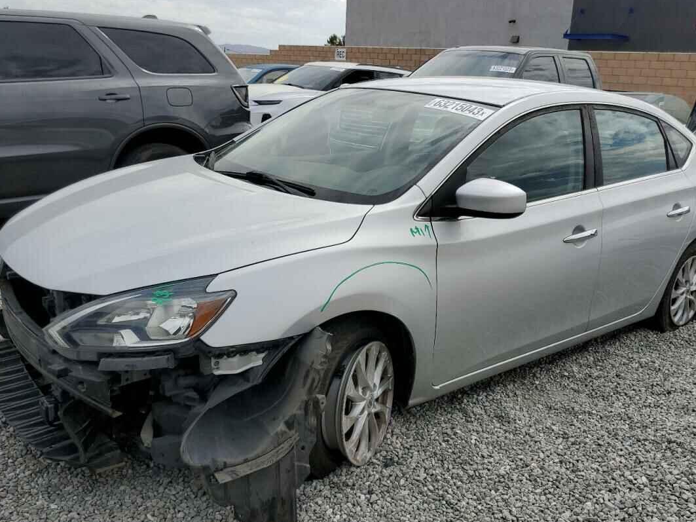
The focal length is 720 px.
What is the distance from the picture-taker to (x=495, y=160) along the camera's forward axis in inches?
132

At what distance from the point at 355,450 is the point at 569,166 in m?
1.87

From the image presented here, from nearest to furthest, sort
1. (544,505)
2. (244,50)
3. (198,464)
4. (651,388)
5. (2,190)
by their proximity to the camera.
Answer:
1. (198,464)
2. (544,505)
3. (651,388)
4. (2,190)
5. (244,50)

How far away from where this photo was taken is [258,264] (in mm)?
2547

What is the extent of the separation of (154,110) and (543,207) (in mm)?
3840

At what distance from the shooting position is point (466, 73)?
8.38 metres

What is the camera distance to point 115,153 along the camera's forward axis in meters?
6.03

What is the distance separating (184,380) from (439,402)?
1586 mm

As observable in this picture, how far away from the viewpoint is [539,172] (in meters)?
3.58

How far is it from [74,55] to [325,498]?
4683 mm

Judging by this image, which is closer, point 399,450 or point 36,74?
point 399,450

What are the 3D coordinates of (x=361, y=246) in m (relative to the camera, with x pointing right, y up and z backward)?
(0.05, 0.06, -2.80)

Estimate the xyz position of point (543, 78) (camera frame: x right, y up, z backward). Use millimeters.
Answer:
(2308, 2151, -8483)

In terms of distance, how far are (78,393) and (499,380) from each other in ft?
7.57

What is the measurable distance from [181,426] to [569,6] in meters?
33.5

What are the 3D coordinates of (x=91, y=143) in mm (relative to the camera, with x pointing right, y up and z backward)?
(-2092, 955, -5915)

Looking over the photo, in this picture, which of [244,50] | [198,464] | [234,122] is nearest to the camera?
[198,464]

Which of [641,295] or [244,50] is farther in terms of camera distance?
[244,50]

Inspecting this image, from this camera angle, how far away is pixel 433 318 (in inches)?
120

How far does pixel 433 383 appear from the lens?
3194 millimetres

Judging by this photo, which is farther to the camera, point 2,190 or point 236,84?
point 236,84

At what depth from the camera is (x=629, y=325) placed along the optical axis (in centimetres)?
477

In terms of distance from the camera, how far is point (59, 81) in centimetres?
588
